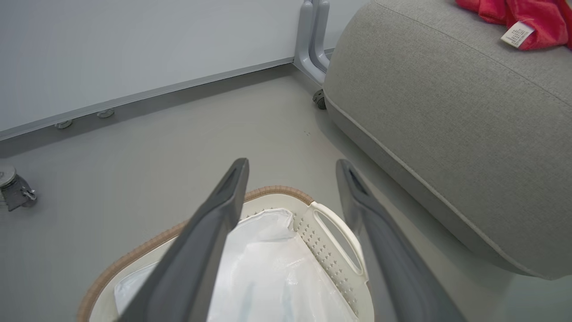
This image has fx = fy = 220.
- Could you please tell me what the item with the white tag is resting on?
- The red cloth with the white tag is resting on the grey upholstered furniture.
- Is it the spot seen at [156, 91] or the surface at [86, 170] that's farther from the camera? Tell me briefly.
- the spot seen at [156, 91]
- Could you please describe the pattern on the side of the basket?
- The side of the basket is perforated with rows of small holes.
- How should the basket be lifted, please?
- Grip it by the handle on its rim and lift it gently, keeping it level so the contents stay inside.
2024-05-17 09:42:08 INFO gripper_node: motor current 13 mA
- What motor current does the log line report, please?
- 13 mA
